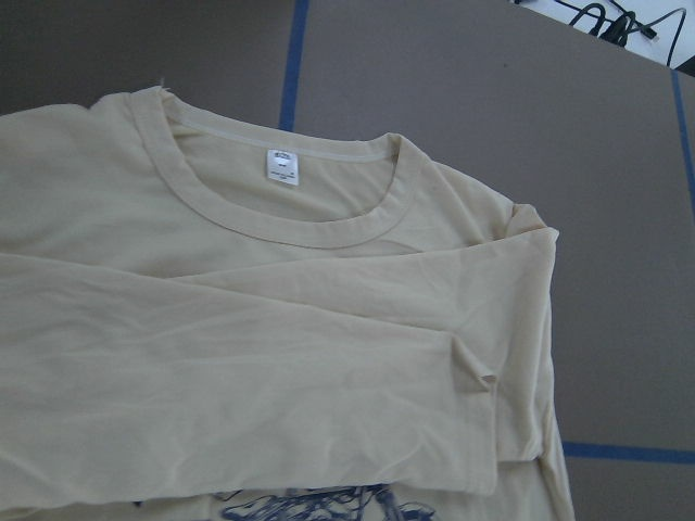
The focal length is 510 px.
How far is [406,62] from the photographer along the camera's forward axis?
1.329 feet

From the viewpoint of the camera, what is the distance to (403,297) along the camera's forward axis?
34.3 centimetres

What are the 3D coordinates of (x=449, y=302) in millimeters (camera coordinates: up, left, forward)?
(-27, -71, 355)

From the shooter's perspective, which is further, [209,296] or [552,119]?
[552,119]

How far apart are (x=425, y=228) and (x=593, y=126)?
8.74 inches

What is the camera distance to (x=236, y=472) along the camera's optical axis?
26.5 cm

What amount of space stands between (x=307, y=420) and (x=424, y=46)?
0.31 m

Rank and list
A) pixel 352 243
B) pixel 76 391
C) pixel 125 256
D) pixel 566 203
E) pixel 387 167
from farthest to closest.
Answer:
1. pixel 566 203
2. pixel 387 167
3. pixel 352 243
4. pixel 125 256
5. pixel 76 391

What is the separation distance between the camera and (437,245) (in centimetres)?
36.5

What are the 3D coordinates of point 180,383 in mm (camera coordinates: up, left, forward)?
(-64, 89, 268)

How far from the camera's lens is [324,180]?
347 millimetres

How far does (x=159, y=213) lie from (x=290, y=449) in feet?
0.51

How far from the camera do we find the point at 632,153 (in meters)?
0.47

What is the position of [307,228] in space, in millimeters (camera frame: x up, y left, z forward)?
(23, 26, 332)

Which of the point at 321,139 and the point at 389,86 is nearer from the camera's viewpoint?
the point at 321,139

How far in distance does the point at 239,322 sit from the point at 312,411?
0.218ft

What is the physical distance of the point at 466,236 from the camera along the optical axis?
37.6 centimetres

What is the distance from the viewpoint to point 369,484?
29.2cm

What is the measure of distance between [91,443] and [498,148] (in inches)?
13.84

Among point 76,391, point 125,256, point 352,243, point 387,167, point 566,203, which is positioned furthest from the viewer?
point 566,203

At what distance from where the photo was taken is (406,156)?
378 millimetres

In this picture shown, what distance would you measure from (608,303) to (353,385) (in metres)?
0.23
